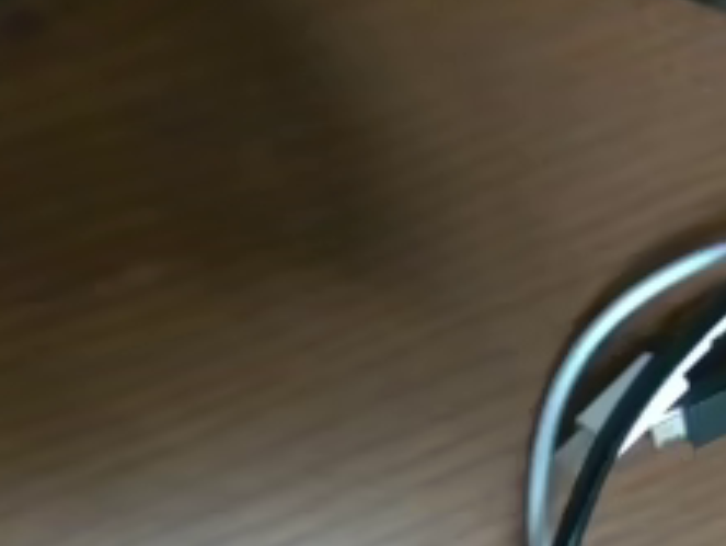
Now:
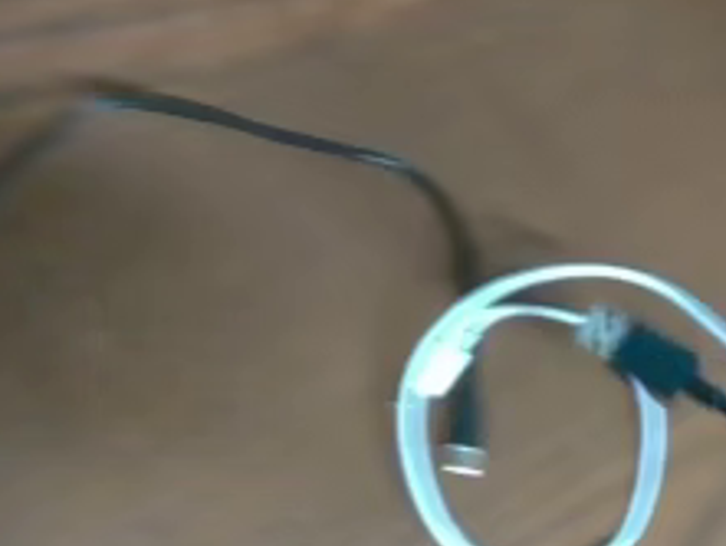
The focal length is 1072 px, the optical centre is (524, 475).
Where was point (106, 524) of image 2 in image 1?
out of view
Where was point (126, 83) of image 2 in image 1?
out of view
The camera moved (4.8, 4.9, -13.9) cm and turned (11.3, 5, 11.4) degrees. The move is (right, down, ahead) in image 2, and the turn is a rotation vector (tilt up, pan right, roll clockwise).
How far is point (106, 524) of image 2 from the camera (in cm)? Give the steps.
Same point in image 1: out of view, so can't triangulate
Estimated depth ≈ 28.0 cm
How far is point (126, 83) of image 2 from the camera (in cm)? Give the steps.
Same point in image 1: out of view, so can't triangulate
Estimated depth ≈ 29.9 cm
